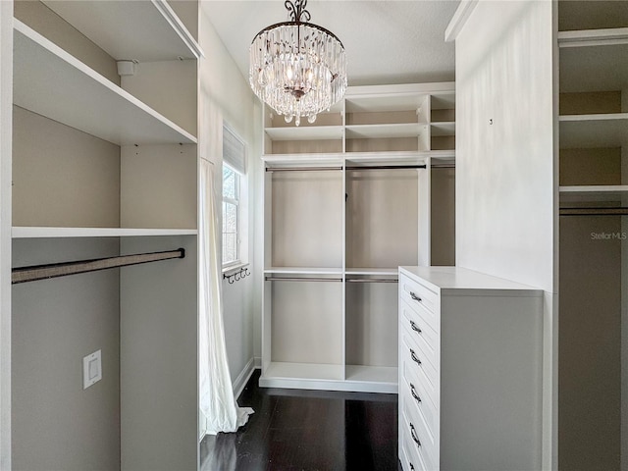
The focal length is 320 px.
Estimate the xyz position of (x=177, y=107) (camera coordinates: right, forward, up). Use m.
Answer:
(-0.57, 1.34, 0.54)

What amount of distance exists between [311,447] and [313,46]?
2488 millimetres

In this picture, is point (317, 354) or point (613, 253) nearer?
point (613, 253)

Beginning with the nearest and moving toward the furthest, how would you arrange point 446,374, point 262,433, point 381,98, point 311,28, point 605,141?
1. point 446,374
2. point 605,141
3. point 311,28
4. point 262,433
5. point 381,98

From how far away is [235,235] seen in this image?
10.3 feet

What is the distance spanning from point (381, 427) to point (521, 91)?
2290 mm

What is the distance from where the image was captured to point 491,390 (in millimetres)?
1221

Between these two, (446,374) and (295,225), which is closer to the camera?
(446,374)

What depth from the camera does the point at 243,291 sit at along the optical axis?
3135 mm

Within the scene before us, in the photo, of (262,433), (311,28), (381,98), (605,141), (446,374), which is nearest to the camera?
(446,374)

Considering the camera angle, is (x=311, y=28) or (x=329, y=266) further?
(x=329, y=266)

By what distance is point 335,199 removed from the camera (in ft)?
10.7

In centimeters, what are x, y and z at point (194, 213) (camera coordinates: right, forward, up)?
(-50, 135, 9)

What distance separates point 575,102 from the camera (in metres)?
1.64

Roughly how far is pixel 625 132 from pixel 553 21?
2.04 feet

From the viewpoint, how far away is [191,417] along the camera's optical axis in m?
1.33

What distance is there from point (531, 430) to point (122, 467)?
1652mm

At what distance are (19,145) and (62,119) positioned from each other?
17cm

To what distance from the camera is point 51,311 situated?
103cm

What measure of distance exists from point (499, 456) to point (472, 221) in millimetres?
1154

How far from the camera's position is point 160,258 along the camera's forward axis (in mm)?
1192

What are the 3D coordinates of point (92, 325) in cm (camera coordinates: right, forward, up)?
(-83, 121, -34)

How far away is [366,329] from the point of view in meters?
3.21
